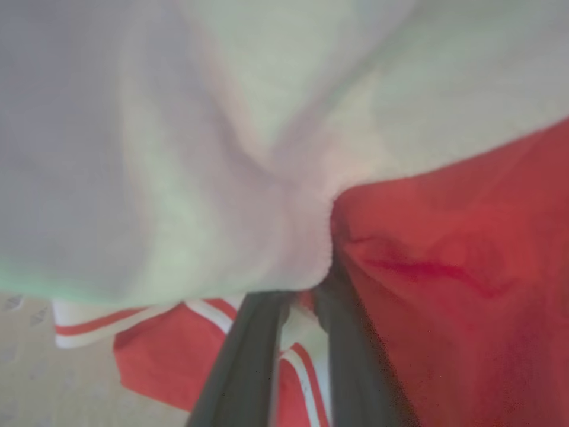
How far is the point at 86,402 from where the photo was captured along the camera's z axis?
14.5 centimetres

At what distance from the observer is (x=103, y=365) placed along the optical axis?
0.505 ft

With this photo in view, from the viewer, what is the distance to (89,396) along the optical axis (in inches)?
5.80

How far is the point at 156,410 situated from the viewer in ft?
0.506

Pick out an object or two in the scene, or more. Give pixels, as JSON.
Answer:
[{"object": "red fabric", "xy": [526, 237]}, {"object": "puckered white cloth", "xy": [170, 149]}]

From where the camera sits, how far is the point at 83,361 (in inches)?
5.91

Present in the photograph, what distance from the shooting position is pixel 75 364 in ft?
0.487

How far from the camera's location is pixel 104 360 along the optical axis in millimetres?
155
